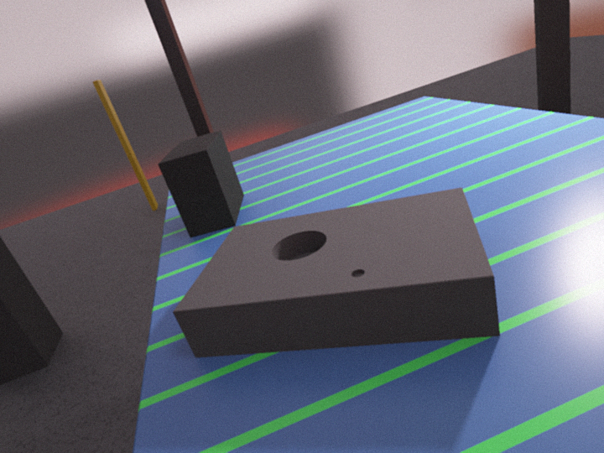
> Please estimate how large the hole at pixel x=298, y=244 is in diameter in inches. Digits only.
1.7
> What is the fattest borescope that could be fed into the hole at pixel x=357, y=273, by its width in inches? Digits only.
0.3
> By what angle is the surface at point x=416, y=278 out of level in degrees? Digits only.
0
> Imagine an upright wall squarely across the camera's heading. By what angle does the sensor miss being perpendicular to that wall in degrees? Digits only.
66
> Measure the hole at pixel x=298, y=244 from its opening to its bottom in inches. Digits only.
0.8
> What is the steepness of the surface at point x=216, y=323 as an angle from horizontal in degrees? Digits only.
90
